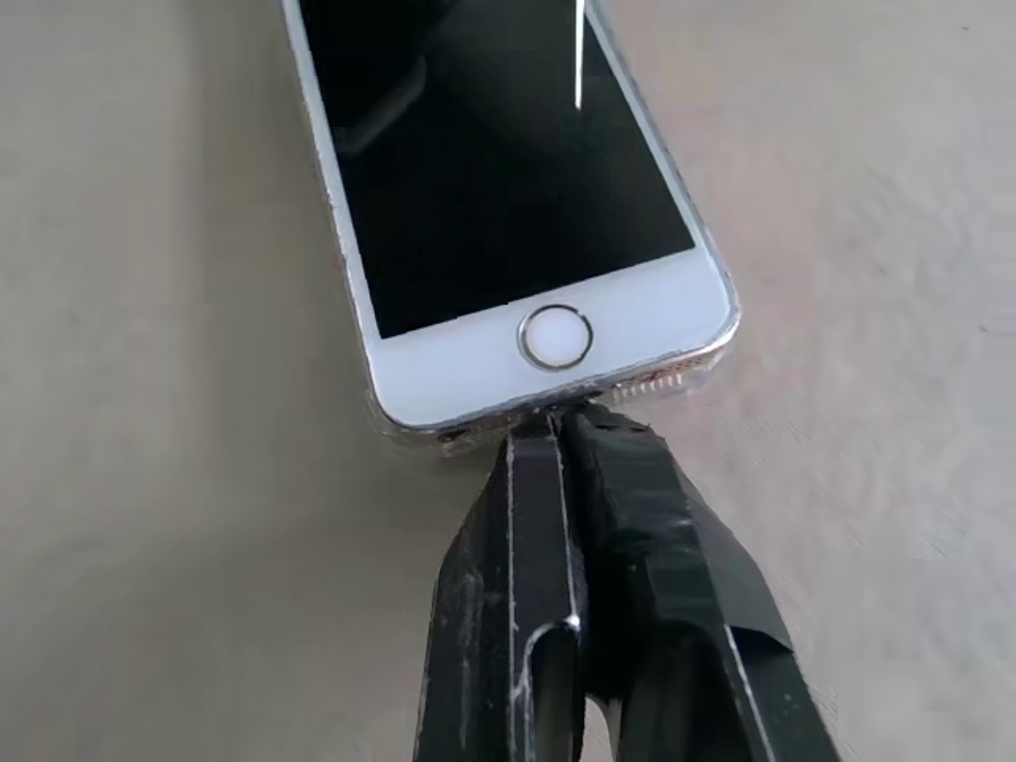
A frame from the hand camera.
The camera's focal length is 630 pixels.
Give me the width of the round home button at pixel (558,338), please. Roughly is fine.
1 cm, roughly.
